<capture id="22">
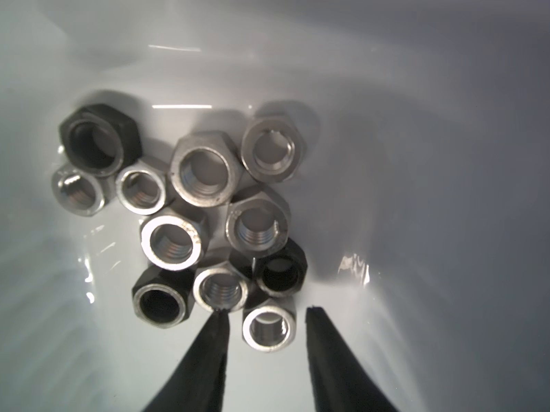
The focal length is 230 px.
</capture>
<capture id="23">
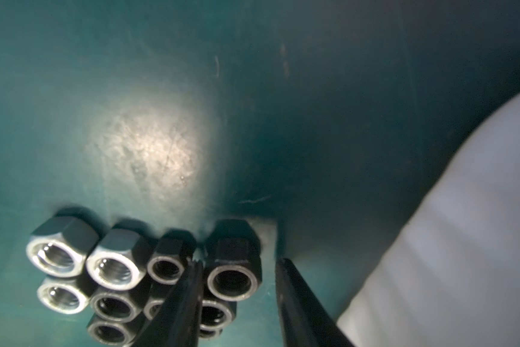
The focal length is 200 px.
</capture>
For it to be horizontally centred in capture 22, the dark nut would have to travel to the right.
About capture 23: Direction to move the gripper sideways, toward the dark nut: left.
